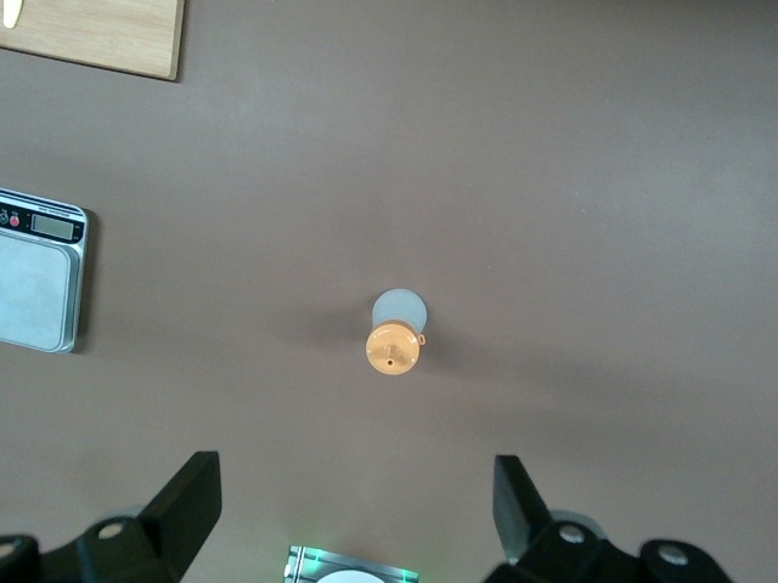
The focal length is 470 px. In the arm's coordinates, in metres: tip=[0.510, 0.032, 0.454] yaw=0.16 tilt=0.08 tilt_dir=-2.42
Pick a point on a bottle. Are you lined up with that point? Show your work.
Bottle: pixel (395, 334)
Where the gripper would land: (403, 284)
Offset right in the picture ≈ -0.003 m
Offset up in the picture ≈ -0.028 m
Picture right, in the arm's axes = (cos(yaw), sin(yaw)) = (cos(0.16), sin(0.16)) = (0.987, 0.159)
Picture up, in the arm's axes = (-sin(yaw), cos(yaw)) = (-0.159, 0.987)
Move = offset right · picture right + offset up · picture up = -0.003 · (0.987, 0.159) + (-0.028) · (-0.159, 0.987) = (0.001, -0.028) m
New position = tip + move = (0.510, 0.032) + (0.001, -0.028) = (0.511, 0.004) m
Distance to move = √(0.001² + (-0.028)²) = 0.028 m
Lined up (within 0.02 m)? 0.028 ≥ 0.02, so no
